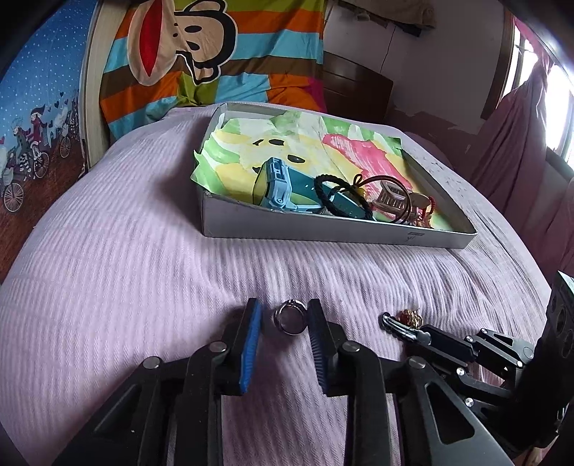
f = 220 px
Prompt: The spot at (x=189, y=335) is how far from the spot at (x=228, y=328)? Measure in centimetres.
Response: 1.9

Prompt: Pick the nearer of the spot at (x=324, y=379) and the spot at (x=228, y=328).
Response: spot at (x=324, y=379)

Prompt: If I'm looking through this camera, how far away is the spot at (x=239, y=149)? Measure in centimetres.
Response: 23.9

Prompt: Can you tell me which is farther away, the spot at (x=258, y=74) or the spot at (x=278, y=350)?
Response: spot at (x=258, y=74)

Prompt: Now find how far the spot at (x=239, y=149) is from the spot at (x=382, y=210). Measure in centimetres.
Response: 17.7

